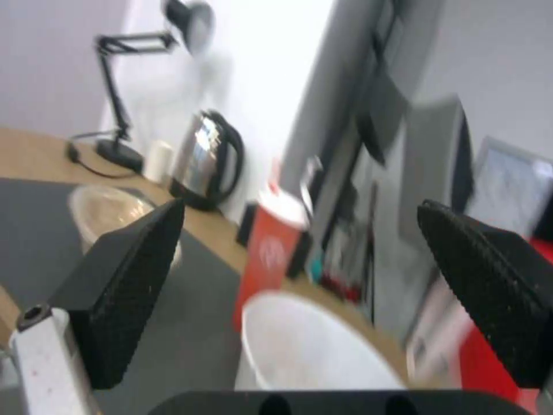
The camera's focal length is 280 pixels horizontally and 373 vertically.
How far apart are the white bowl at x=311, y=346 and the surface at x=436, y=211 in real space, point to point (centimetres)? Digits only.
36.4

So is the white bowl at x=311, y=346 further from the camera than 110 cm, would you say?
no

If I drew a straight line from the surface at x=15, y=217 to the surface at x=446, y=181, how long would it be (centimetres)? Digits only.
165.5

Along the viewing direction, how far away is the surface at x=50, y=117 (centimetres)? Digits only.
106.5

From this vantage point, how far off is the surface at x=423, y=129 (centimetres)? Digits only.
161.7

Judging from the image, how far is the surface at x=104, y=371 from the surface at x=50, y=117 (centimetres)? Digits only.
132.5

